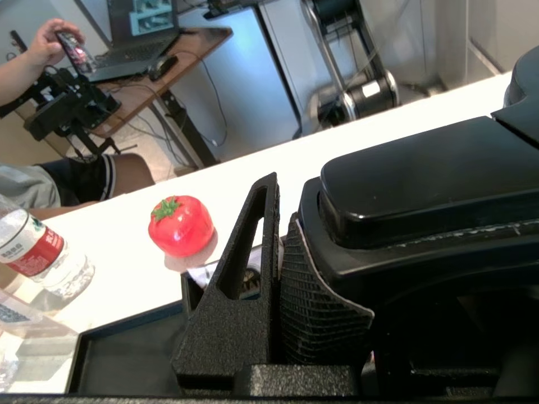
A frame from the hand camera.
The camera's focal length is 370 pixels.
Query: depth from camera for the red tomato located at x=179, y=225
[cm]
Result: 43
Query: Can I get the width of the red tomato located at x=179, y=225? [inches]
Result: 3
